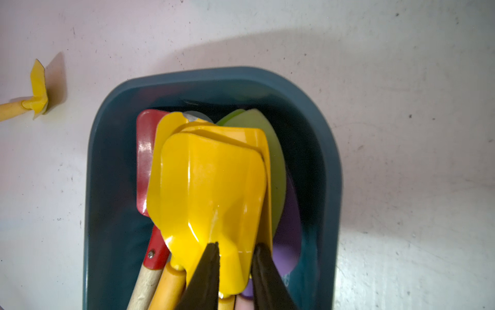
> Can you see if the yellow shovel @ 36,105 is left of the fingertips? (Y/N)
Y
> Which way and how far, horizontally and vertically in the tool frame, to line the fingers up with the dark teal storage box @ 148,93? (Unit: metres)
Aligning the claw with the dark teal storage box @ 148,93 in the gripper's frame takes 0.063 metres to the left and 0.070 metres up.
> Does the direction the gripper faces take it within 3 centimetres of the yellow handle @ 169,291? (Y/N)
N
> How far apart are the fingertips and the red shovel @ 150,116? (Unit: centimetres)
The fingertips are 11.1 centimetres from the red shovel @ 150,116.
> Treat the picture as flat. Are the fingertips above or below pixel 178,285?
The fingertips appear above pixel 178,285 in the picture.
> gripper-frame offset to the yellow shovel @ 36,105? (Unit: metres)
The TCP reaches the yellow shovel @ 36,105 after a tool-frame translation of 0.305 metres to the left, 0.034 metres up and 0.197 metres forward.
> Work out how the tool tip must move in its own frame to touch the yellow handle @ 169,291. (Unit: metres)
Using the gripper's own axes, the move from the fingertips to the yellow handle @ 169,291 is 0.050 metres to the left, 0.047 metres down and 0.006 metres forward.
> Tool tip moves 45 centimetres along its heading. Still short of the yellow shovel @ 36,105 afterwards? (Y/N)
N
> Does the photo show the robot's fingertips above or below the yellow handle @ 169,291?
In the photo, the robot's fingertips are above the yellow handle @ 169,291.
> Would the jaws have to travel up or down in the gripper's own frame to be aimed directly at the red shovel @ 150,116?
For pointing at the red shovel @ 150,116, the required vertical shift in the gripper frame is up.
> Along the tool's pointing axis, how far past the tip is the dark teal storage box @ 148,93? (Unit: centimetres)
Estimated 5.9 centimetres.
